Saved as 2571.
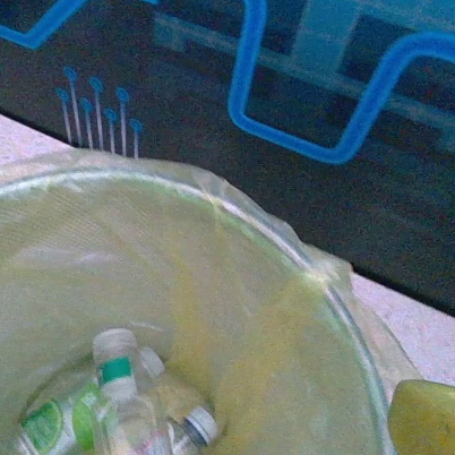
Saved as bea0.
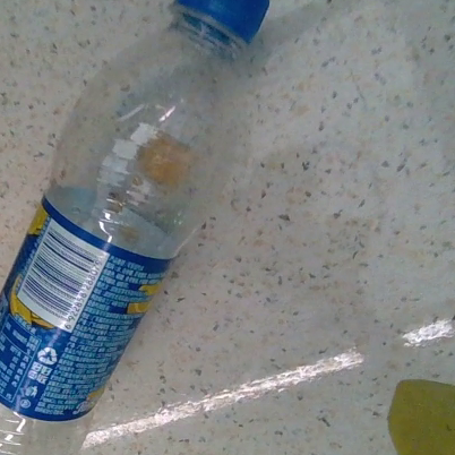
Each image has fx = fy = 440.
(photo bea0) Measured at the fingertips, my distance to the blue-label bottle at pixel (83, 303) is 68 mm.
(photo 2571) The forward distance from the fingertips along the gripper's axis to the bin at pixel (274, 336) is 141 mm.
